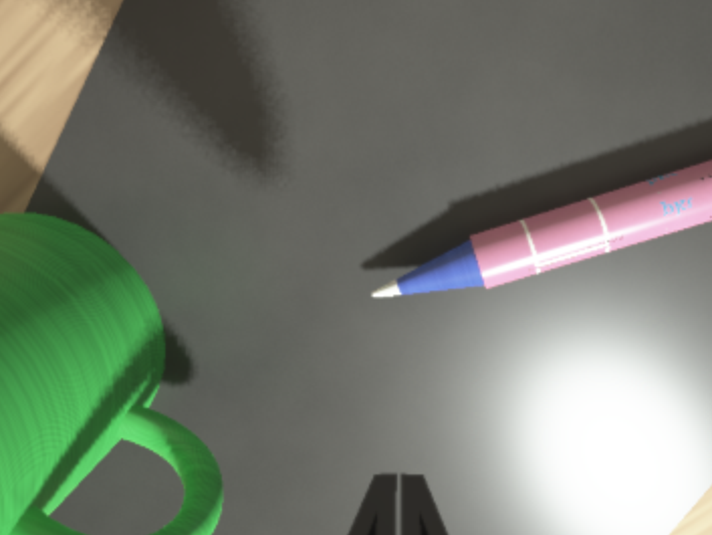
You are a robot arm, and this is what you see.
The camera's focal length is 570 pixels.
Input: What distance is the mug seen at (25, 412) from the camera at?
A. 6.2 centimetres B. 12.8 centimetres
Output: B
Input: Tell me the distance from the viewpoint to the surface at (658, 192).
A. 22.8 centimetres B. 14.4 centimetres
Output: B
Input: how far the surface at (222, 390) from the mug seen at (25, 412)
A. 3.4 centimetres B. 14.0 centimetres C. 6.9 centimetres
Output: C
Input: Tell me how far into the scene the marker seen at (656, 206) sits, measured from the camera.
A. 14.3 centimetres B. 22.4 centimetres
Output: A
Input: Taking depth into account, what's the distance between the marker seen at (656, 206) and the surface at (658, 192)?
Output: 0.4 centimetres
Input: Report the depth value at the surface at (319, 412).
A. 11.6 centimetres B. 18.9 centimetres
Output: B
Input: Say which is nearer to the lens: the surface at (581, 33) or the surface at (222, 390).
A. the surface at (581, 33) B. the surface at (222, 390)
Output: A
